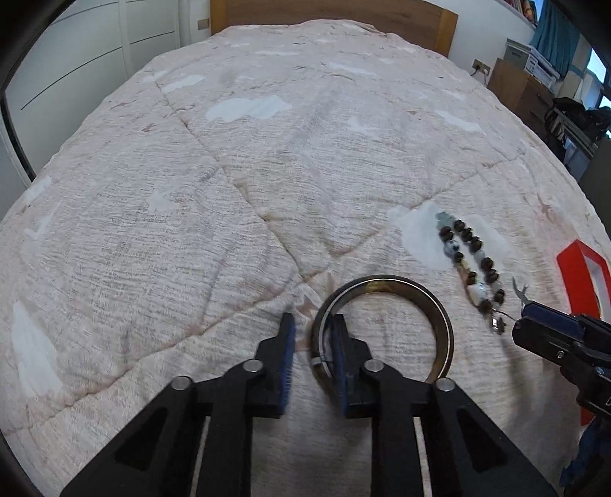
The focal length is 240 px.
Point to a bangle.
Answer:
(445, 325)

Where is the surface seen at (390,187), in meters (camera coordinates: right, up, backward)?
(0.062, 0.057, -0.170)

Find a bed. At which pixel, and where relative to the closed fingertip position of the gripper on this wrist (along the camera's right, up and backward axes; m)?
[267, 160], offset (-0.034, 0.114, -0.042)

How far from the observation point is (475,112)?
0.40 m

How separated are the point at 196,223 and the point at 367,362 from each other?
4.75 inches

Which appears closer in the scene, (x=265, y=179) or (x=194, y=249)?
(x=194, y=249)

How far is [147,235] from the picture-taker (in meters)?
0.12

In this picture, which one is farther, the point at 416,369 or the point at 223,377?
the point at 416,369

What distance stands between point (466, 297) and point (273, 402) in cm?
13.1

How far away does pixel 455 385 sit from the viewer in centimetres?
6.2

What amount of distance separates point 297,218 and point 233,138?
0.12 m

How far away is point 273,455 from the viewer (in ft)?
0.26

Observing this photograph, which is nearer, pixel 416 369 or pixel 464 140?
pixel 416 369

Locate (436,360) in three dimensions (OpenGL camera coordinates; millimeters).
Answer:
(66, -52, -103)

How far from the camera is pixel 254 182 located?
0.16 meters

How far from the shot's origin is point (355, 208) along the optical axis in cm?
15.4

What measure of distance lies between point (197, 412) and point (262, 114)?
0.27 metres

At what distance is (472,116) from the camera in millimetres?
366

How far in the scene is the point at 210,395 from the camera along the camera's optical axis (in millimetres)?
64
